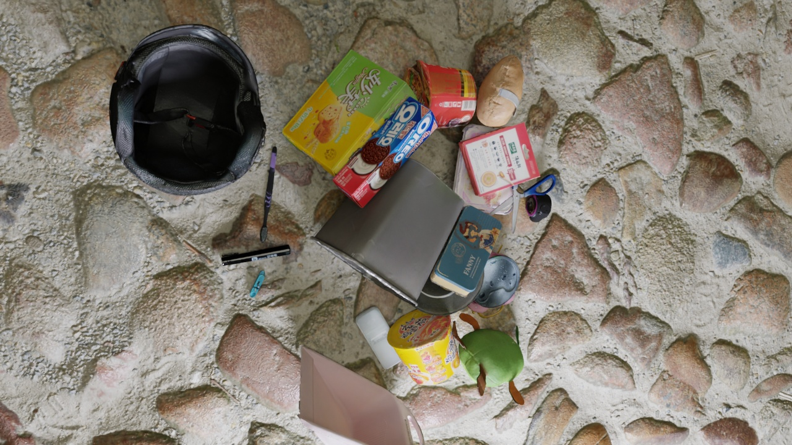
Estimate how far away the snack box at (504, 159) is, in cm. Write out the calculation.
Edges: (467, 170), (532, 149)
Actual size: about 13.4 cm
Size in pixels = sqrt((532 - 467)^2 + (170 - 149)^2) = 68 px
Focal length: about 570 px
Distance = focal length * actual size / size in pixels = 570 * 13.4 / 68 = 112.3 cm
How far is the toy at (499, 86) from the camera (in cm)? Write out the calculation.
Edges: (513, 55), (489, 126)
Actual size: about 14.6 cm
Size in pixels = sqrt((513 - 489)^2 + (126 - 55)^2) = 75 px
Distance = focal length * actual size / size in pixels = 570 * 14.6 / 75 = 111.0 cm
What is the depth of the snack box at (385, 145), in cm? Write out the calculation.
Edges: (426, 107), (346, 194)
Actual size: about 20.8 cm
Size in pixels = sqrt((426 - 346)^2 + (194 - 107)^2) = 118 px
Distance = focal length * actual size / size in pixels = 570 * 20.8 / 118 = 100.5 cm
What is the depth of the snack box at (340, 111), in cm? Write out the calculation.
Edges: (386, 69), (311, 158)
Actual size: about 21.4 cm
Size in pixels = sqrt((386 - 311)^2 + (158 - 69)^2) = 116 px
Distance = focal length * actual size / size in pixels = 570 * 21.4 / 116 = 105.2 cm
